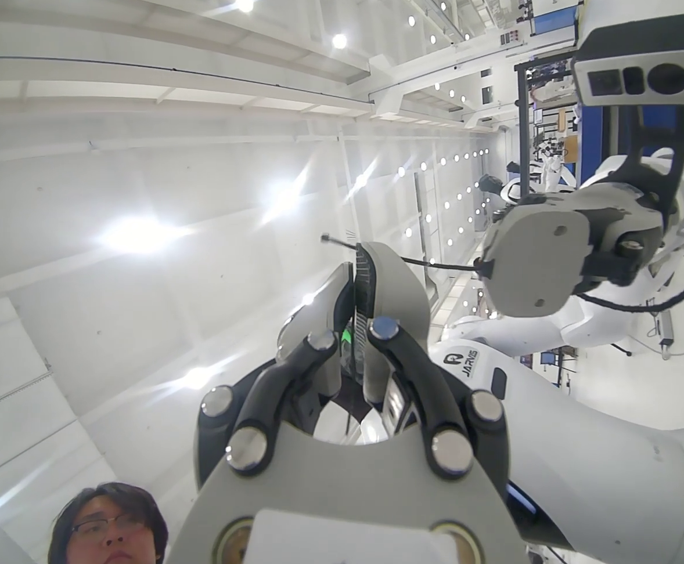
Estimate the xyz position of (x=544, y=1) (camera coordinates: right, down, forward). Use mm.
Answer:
(3301, -4548, 3786)

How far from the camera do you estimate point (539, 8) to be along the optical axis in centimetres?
392.2

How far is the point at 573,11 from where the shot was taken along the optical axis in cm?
374.5

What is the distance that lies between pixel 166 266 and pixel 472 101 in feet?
24.742

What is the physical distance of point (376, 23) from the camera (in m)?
4.554

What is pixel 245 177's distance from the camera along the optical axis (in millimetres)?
3796

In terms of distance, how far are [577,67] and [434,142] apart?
7.626 m

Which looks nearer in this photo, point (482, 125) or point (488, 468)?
point (488, 468)

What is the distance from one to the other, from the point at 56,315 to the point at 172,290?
1184 millimetres

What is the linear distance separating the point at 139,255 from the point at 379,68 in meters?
5.017

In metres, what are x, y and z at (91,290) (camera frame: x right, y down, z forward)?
(-2.778, 0.102, 3.026)

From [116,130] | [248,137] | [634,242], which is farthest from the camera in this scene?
[248,137]

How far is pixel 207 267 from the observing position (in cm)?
373.0

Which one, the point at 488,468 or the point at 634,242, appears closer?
the point at 488,468

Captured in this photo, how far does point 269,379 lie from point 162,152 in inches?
156.28

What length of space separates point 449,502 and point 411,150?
708.3 centimetres

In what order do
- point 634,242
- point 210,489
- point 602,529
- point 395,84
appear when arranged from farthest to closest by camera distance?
point 395,84
point 602,529
point 634,242
point 210,489

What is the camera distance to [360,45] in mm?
4416

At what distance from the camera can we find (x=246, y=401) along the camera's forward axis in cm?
7.4

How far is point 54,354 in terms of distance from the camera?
2.992 meters

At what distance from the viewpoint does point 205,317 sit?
3897 mm

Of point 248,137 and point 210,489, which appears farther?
point 248,137

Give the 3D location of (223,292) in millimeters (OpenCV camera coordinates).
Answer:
(-1612, 149, 3962)
